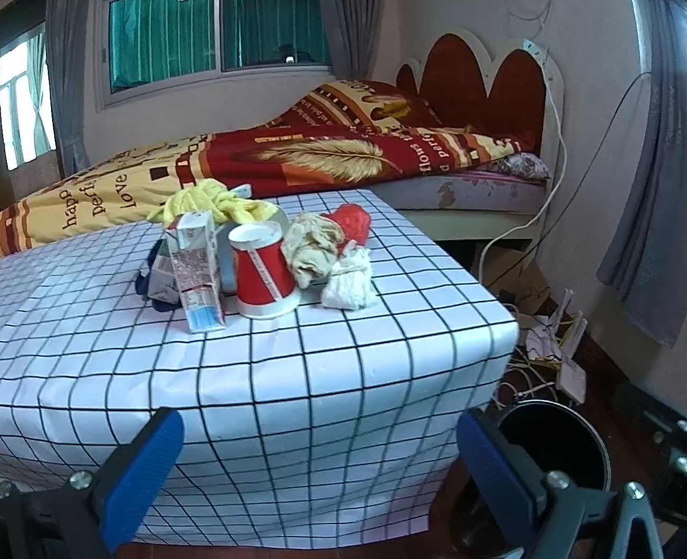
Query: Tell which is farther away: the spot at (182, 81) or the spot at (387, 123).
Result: It's the spot at (182, 81).
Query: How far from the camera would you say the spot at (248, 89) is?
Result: It's 1.81m away.
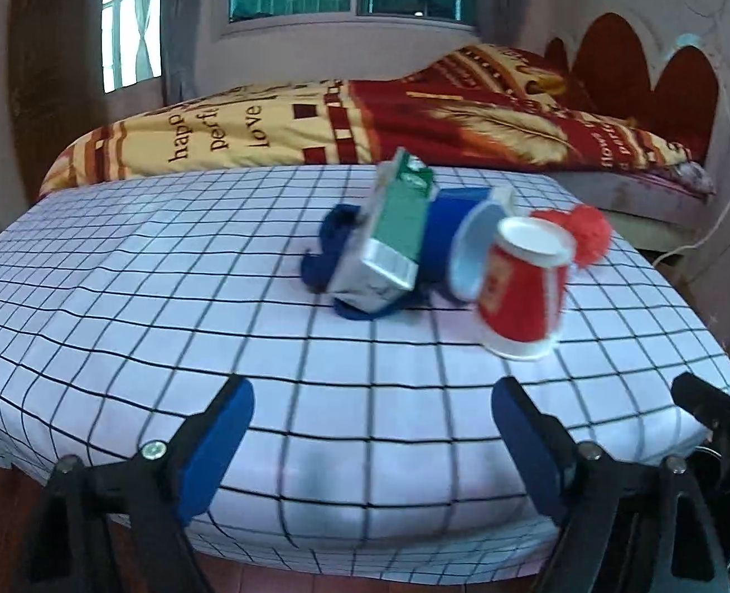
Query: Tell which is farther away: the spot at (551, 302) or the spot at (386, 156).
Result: It's the spot at (386, 156).
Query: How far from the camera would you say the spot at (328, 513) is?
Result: It's 0.15m away.
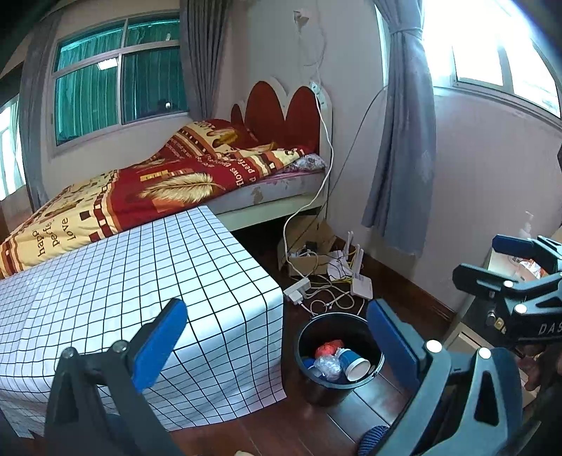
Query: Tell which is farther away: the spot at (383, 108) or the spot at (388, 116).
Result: It's the spot at (383, 108).
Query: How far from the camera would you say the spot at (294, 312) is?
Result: It's 0.88m away.
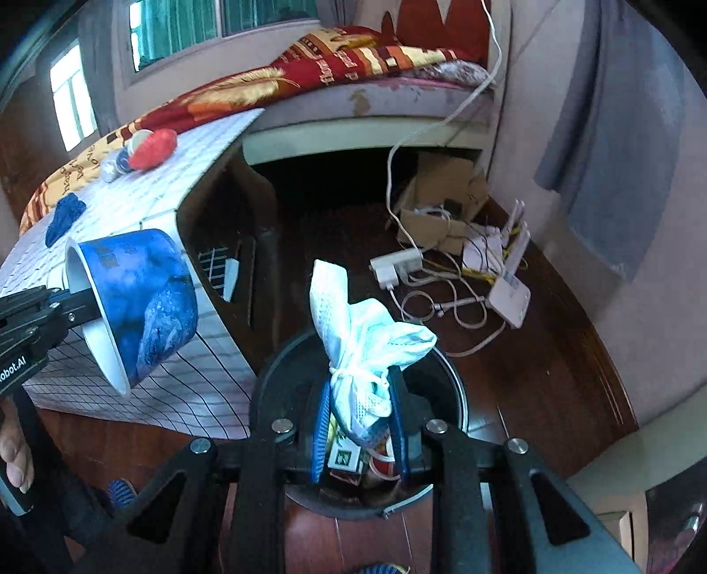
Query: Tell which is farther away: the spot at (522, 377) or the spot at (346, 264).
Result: It's the spot at (346, 264).
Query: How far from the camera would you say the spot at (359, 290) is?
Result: It's 0.69m away.
